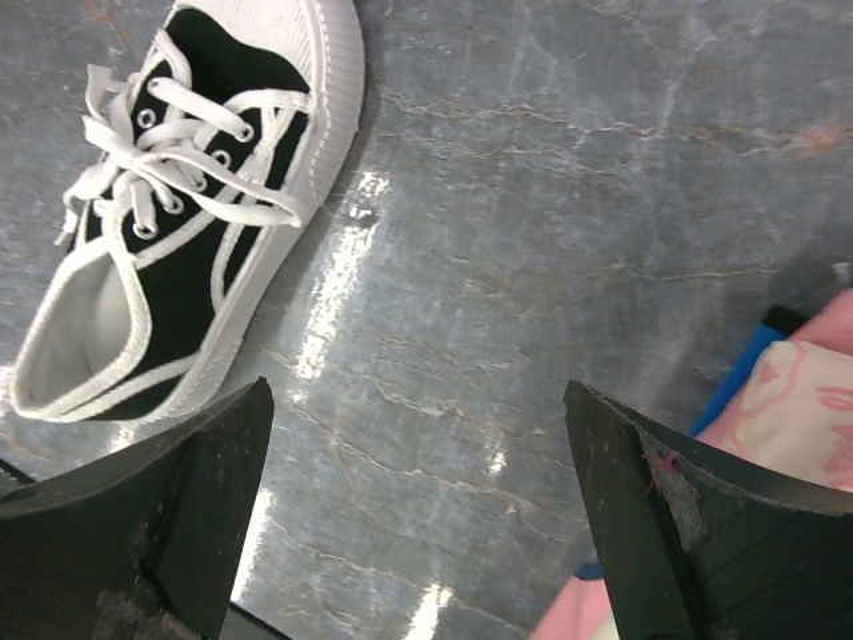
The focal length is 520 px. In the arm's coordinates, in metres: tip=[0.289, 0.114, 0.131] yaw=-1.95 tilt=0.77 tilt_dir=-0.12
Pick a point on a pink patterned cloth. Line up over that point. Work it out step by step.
Pink patterned cloth: pixel (800, 414)
Spot straight below the gripper: (476, 332)
Offset right in the picture ≈ 0.115 m
Offset up in the picture ≈ -0.012 m
Picture right, in the arm's axes = (cos(yaw), sin(yaw)) = (cos(-1.95), sin(-1.95)) = (-0.370, -0.929)
Picture up, in the arm's axes = (-sin(yaw), cos(yaw)) = (0.929, -0.370)
Move = offset right × picture right + offset up × picture up = 0.115 × (-0.370, -0.929) + (-0.012) × (0.929, -0.370) = (-0.054, -0.102) m
New position = tip + move = (0.289, 0.114) + (-0.054, -0.102) = (0.235, 0.012) m
Distance to move = √((-0.054)² + (-0.102)²) = 0.115 m
Already lined up (within 0.02 m)? 0.115 ≥ 0.02, so no
